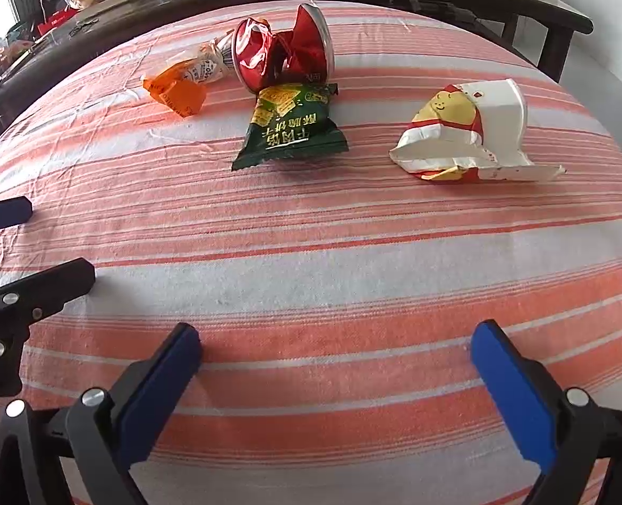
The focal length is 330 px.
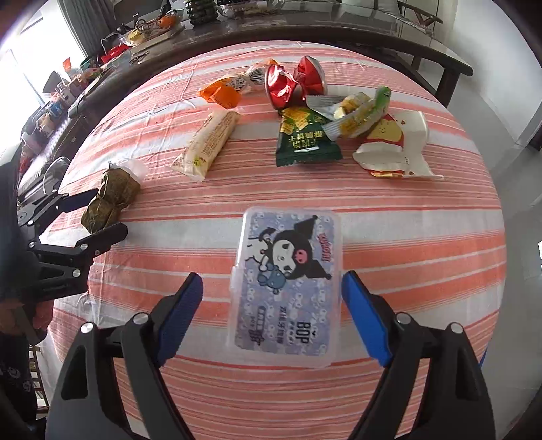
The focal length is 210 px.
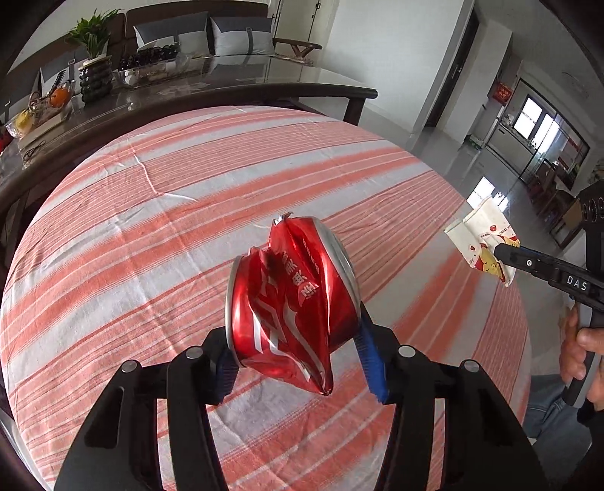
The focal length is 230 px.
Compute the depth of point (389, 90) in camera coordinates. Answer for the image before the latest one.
0.140 m, roughly.
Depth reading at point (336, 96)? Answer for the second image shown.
It's 0.173 m away.
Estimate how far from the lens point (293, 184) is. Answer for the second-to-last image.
Roughly 0.165 m.
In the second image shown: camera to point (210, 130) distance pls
Its depth is about 0.168 m.
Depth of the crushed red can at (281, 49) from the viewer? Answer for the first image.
It's 0.156 m away.
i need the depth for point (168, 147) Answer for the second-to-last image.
0.202 m, roughly.
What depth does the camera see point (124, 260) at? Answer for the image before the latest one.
Somewhere near 0.152 m.
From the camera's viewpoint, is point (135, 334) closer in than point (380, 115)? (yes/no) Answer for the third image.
Yes.
